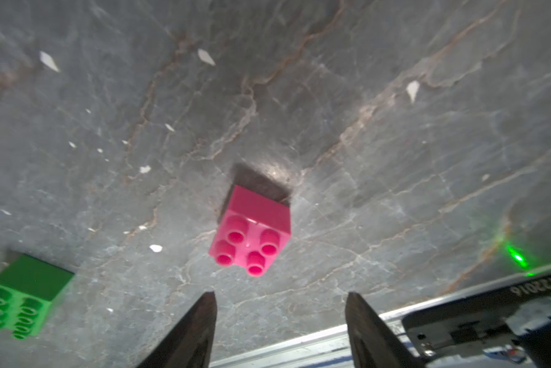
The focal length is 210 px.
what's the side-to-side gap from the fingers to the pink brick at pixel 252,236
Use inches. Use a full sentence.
The side offset from the fingertips to the pink brick at pixel 252,236 works out to 0.6 in left.
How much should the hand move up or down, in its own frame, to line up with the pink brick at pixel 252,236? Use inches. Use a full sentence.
The gripper's vertical error to the pink brick at pixel 252,236, expressed in its own frame, is 0.9 in up.
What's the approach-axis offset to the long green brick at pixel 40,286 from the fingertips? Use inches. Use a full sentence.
To be level with the long green brick at pixel 40,286, the gripper must still advance 1.1 in.
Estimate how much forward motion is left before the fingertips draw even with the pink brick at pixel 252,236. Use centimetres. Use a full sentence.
The forward offset of the pink brick at pixel 252,236 from the gripper's fingertips along the tool axis is 1.4 cm.
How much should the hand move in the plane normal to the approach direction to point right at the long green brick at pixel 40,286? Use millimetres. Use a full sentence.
The in-plane displacement from the gripper axis to the long green brick at pixel 40,286 amounts to 157 mm left and 26 mm down.
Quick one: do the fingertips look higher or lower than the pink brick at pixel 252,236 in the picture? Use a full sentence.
In the picture, the fingertips appear lower than the pink brick at pixel 252,236.
